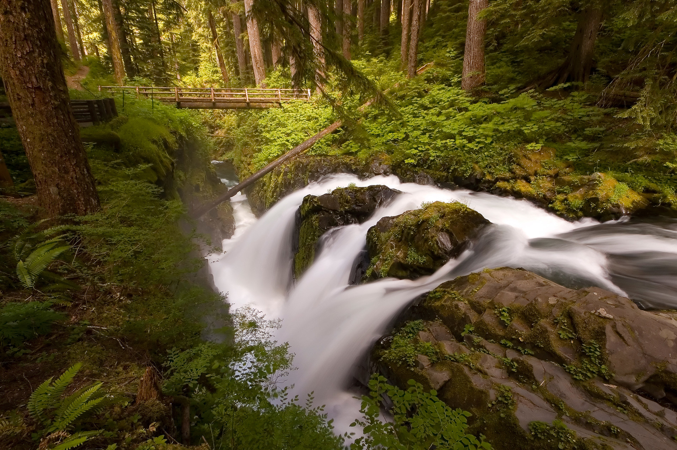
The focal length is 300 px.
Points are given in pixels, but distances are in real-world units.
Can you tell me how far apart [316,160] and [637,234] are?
897 cm

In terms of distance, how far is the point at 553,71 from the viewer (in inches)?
381

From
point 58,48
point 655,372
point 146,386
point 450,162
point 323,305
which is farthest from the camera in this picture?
point 450,162

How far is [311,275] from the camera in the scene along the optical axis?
293 inches

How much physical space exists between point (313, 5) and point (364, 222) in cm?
469

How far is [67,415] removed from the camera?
168cm

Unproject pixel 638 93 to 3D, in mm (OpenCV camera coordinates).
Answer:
(7527, -3314, 7449)

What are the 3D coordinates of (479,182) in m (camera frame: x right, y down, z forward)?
(3.92, -1.19, 8.25)

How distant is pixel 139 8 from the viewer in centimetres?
1905

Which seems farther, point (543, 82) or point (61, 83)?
point (543, 82)

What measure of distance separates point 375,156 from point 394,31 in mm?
15611

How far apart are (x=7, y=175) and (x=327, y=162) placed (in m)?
8.05

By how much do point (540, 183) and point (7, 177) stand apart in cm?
1084

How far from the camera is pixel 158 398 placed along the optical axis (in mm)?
2266

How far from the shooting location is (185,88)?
14.4 metres

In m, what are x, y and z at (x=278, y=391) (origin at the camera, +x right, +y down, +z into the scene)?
(-0.92, 2.55, 4.55)

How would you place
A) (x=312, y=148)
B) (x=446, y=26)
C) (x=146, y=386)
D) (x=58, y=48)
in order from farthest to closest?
(x=446, y=26) → (x=312, y=148) → (x=58, y=48) → (x=146, y=386)

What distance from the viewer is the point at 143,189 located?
17.3 feet

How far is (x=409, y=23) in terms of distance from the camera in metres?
16.7

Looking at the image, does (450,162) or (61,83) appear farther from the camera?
(450,162)

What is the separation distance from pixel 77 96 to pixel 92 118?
281 cm

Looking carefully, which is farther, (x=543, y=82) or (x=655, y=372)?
(x=543, y=82)

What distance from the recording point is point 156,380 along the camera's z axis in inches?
94.4
